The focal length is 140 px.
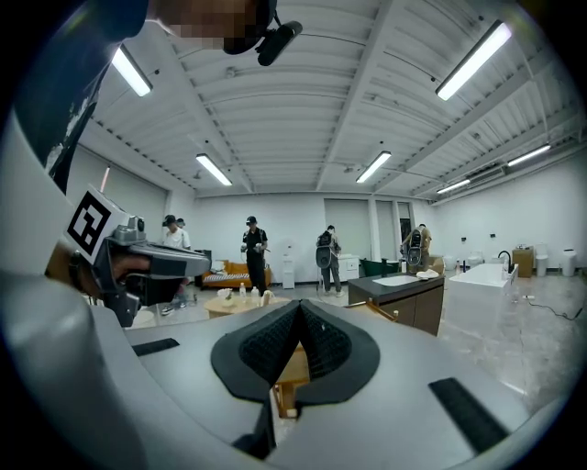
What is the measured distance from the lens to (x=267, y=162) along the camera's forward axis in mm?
2661

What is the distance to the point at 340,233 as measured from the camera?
4008 millimetres

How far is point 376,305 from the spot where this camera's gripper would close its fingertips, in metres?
0.92

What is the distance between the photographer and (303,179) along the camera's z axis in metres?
3.54

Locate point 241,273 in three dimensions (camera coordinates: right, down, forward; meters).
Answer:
(-1.553, 1.018, 3.406)

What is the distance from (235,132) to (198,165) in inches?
56.29

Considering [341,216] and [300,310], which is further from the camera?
[341,216]

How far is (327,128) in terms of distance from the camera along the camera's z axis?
5.985 feet

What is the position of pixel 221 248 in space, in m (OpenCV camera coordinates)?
(-2.264, 0.400, 3.631)

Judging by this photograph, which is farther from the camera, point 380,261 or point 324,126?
point 380,261

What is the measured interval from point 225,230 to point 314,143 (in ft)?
10.51

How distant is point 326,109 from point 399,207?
421.4 cm

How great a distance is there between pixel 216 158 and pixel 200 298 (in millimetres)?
2893

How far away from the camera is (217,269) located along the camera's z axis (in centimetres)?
330.3

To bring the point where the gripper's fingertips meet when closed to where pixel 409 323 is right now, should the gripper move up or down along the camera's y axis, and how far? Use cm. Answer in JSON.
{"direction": "down", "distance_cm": 62.2}

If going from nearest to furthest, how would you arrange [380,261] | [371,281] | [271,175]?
[371,281] → [271,175] → [380,261]

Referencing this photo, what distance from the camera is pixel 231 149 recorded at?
213.6 centimetres

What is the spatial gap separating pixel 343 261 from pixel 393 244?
2.14 meters

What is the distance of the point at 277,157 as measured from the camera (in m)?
2.55

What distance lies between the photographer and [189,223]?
341.7 cm

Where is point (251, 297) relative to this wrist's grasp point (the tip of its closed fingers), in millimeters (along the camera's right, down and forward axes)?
(-525, 635, 1272)

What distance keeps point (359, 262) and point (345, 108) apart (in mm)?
3452

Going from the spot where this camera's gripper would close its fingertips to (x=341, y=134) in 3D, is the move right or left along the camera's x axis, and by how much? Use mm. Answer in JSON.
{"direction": "right", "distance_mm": 593}

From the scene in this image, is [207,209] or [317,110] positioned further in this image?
[207,209]

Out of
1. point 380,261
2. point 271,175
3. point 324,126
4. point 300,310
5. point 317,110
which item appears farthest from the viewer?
point 380,261

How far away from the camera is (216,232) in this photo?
143.99 inches

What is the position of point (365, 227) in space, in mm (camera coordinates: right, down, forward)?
(2012, -222, 4099)
